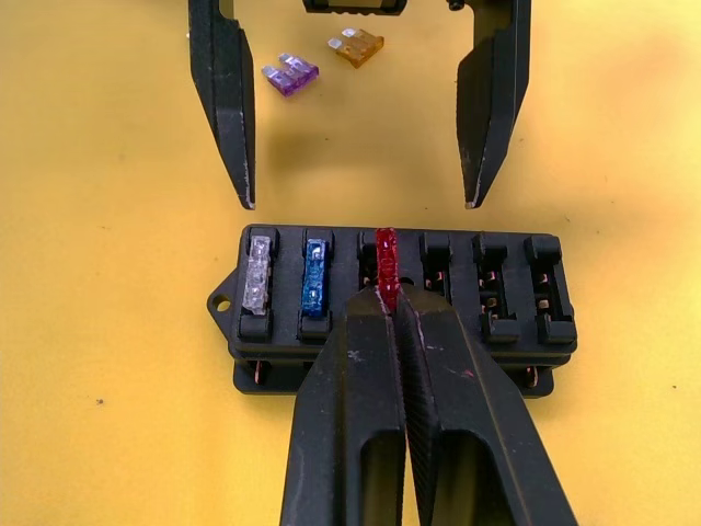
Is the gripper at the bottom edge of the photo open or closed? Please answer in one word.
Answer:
Closed
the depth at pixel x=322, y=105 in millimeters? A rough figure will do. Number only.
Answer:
175
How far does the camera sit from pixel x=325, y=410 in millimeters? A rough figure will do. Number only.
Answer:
63
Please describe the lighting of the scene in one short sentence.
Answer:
The scene is brightly lit.
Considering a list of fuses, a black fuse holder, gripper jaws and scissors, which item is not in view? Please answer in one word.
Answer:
Scissors
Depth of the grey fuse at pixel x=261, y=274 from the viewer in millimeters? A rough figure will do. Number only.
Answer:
115
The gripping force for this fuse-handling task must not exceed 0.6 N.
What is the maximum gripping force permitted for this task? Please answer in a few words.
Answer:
0.6 N
